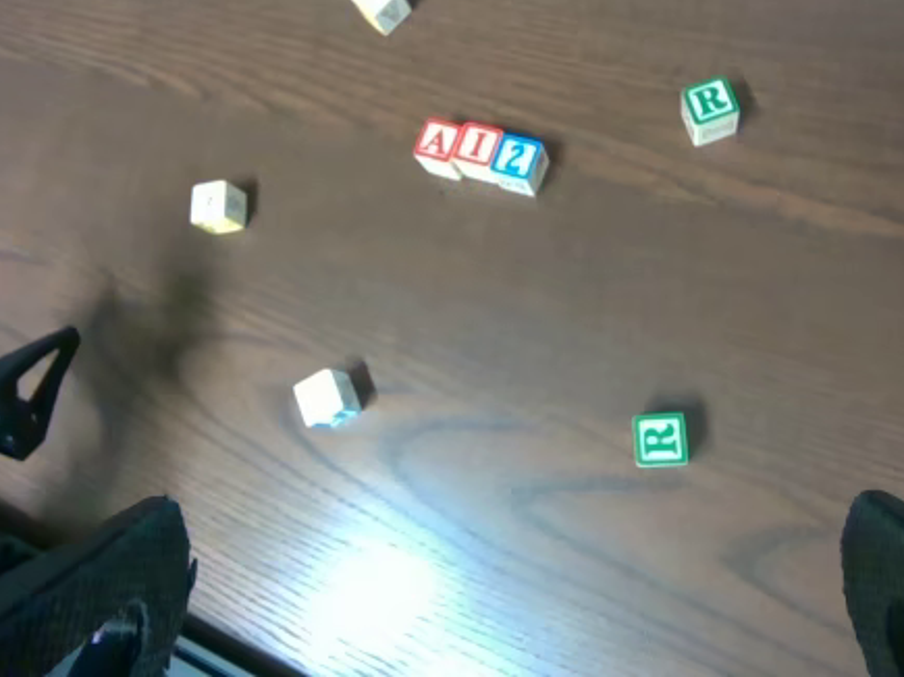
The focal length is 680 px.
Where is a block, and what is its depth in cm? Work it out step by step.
Pixel: (711, 109)
Opposite edges: (701, 84), (719, 137)
Size in the image = sqrt((719 - 701)**2 + (137 - 84)**2) = 56 px
Real size ~ 3.7 cm
Depth = focal length * real size / size in the image = 680 * 3.7 / 56 = 44.9 cm
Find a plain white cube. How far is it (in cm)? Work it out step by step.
Pixel: (325, 393)
Opposite edges: (316, 372), (337, 424)
Size in the image = sqrt((337 - 316)**2 + (424 - 372)**2) = 56 px
Real size ~ 3.9 cm
Depth = focal length * real size / size in the image = 680 * 3.9 / 56 = 47.4 cm
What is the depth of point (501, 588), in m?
0.429
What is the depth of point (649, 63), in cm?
49.1
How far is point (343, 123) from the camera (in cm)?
54.7
